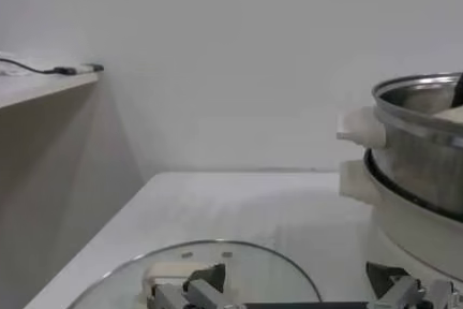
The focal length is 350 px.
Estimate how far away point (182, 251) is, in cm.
48.4
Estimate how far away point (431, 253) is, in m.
0.30
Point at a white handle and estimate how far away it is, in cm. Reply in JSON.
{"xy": [359, 126], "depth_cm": 33.3}
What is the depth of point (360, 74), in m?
0.64
